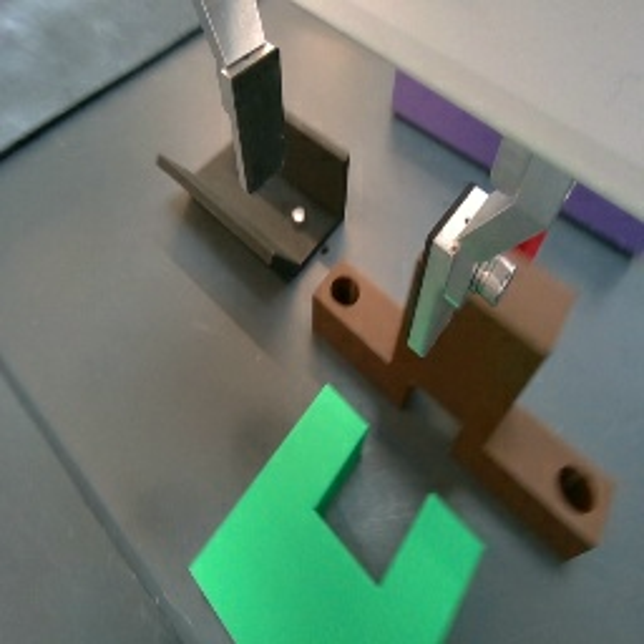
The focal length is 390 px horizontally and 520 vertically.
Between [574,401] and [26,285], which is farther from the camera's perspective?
[26,285]

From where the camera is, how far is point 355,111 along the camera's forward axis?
393 mm

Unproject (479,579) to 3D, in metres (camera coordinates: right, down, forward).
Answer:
(0.089, 0.105, 0.210)

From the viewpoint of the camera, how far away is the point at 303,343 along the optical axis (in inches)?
10.79

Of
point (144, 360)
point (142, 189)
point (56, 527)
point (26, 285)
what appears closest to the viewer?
point (56, 527)

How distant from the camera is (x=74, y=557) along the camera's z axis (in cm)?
19.2

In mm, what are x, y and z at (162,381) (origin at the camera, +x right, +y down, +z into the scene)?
(-101, 30, 260)

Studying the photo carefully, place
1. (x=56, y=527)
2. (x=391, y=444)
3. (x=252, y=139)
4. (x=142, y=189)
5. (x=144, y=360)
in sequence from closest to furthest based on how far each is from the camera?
(x=252, y=139) < (x=56, y=527) < (x=391, y=444) < (x=144, y=360) < (x=142, y=189)

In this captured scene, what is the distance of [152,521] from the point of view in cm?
22.1

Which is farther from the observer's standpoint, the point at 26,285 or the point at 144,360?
the point at 26,285

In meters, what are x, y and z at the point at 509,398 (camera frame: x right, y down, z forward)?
(0.090, 0.027, 0.181)

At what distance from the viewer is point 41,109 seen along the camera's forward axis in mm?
363

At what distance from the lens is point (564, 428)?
248 mm

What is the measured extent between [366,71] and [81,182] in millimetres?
296

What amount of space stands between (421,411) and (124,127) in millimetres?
339

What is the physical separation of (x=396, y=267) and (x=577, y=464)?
153 millimetres

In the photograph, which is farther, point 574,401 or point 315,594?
point 574,401

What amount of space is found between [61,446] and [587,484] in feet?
0.992

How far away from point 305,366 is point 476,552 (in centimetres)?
13.0

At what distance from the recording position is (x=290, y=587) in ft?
0.595

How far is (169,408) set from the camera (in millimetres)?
251

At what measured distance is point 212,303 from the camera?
28.8 cm

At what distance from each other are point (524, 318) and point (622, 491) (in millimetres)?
142
